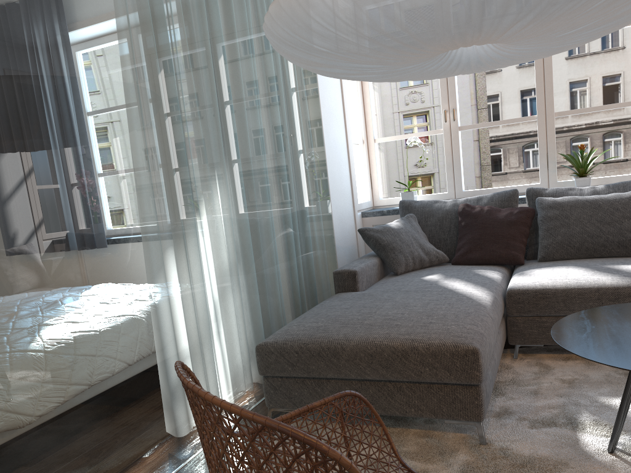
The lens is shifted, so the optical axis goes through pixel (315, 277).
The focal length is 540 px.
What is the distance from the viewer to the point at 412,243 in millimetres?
3587

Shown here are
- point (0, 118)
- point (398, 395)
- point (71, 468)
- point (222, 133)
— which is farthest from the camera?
point (222, 133)

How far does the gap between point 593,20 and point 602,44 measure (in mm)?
57901

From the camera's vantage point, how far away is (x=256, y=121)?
2872 mm

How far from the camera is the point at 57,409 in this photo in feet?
5.51

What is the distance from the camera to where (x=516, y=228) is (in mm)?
3465

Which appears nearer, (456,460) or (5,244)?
(5,244)

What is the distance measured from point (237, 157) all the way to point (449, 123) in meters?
2.23

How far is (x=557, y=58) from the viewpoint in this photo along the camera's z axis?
5209cm

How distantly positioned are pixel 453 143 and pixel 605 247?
60.1 inches

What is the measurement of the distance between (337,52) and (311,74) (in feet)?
6.07

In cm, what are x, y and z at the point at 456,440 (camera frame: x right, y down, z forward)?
(56, 64, 215)

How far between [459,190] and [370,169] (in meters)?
0.77

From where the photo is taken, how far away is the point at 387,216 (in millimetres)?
4295

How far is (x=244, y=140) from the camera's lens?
2.75 metres

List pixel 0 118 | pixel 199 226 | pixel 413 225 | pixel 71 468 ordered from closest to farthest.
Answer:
pixel 0 118
pixel 71 468
pixel 199 226
pixel 413 225

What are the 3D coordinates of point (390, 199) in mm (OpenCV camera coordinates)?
(634, -652, 4578)

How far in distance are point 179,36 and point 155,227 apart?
85 centimetres

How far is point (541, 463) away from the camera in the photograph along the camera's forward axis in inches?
75.2

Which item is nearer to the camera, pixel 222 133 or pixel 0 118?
pixel 0 118

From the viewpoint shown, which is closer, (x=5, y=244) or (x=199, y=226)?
(x=5, y=244)

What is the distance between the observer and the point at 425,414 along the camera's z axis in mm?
2155

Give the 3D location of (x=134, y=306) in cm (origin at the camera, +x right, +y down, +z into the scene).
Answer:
(-66, 11, 200)
